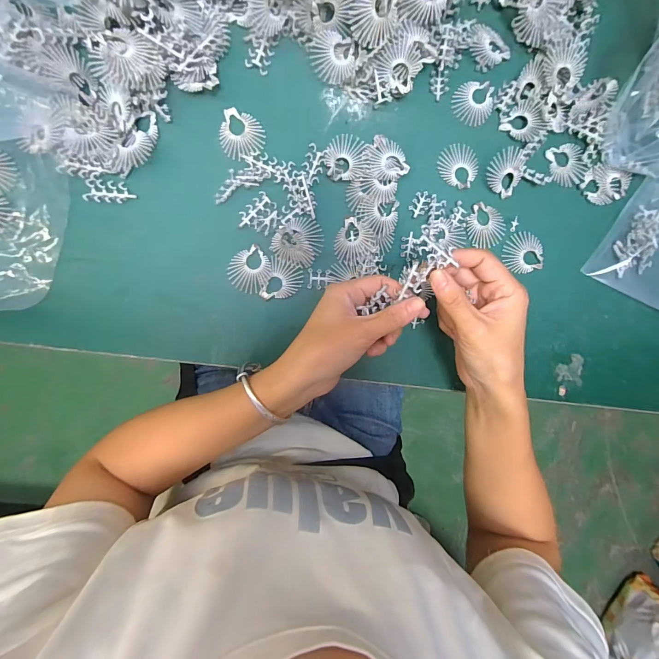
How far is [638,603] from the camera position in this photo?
3.905 feet

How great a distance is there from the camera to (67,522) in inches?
9.42

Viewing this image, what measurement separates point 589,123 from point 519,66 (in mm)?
89

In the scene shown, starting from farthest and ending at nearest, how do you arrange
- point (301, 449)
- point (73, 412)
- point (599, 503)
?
point (599, 503), point (73, 412), point (301, 449)

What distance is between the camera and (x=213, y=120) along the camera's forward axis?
32.2cm

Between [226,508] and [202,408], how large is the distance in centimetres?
9.2

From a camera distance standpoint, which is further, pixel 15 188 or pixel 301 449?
pixel 301 449

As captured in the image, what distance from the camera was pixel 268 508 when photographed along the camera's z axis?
0.791 ft

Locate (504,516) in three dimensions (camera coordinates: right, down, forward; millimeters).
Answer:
(169, 181, 342)

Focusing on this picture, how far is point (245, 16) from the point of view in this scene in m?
0.316

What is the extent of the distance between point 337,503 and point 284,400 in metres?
0.087

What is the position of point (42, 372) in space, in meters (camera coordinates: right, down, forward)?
(-0.842, 0.125, 1.037)

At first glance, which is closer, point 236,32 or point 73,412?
point 236,32

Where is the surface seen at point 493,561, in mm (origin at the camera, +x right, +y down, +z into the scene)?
(143, 202, 309)

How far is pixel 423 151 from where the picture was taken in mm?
346

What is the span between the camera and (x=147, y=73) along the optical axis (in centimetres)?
28.7

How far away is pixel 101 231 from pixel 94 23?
0.158 m

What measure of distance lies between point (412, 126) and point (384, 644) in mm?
403

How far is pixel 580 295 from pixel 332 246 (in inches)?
10.51

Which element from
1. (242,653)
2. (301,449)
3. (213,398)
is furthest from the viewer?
(301,449)

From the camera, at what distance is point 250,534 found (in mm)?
223

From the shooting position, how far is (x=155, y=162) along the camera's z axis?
1.056ft

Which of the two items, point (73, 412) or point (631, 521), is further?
point (631, 521)
